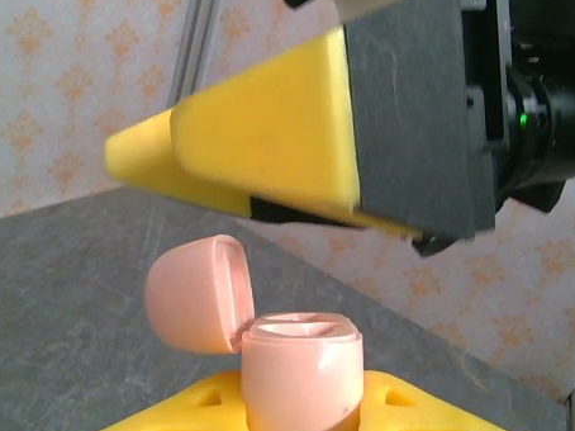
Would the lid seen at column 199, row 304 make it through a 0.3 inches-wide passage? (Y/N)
N
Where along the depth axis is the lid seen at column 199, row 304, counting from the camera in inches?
3.2
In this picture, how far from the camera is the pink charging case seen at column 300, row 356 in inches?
2.9
